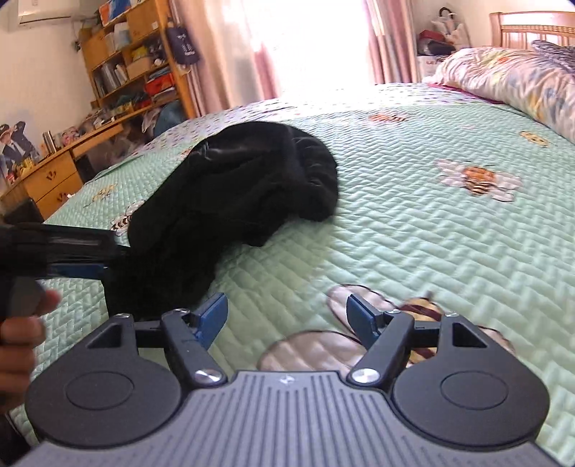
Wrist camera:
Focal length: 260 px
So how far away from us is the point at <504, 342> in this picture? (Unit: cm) 12.7 centimeters
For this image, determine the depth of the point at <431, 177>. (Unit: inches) 13.0 inches
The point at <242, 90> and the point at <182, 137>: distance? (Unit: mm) 1264 millimeters
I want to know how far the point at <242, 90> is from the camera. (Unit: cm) 208.3 centimeters
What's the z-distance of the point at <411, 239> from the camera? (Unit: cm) 23.8 centimeters
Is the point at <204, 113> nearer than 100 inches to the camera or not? yep
